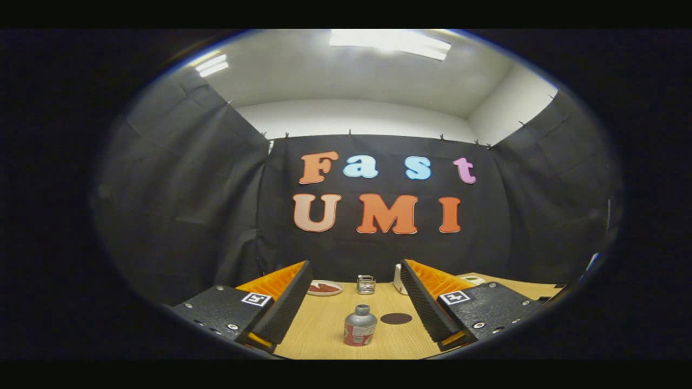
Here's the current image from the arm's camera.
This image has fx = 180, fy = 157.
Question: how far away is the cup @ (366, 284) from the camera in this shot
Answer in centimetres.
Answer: The camera is 71.3 centimetres from the cup @ (366, 284).

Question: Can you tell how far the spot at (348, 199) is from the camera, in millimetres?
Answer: That's 1024 millimetres.

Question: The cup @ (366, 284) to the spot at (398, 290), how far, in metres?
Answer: approx 0.159 metres

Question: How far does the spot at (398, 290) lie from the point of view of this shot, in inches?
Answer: 27.5 inches or so.

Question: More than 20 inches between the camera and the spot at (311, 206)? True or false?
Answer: true

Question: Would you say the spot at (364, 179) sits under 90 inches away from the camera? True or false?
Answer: true

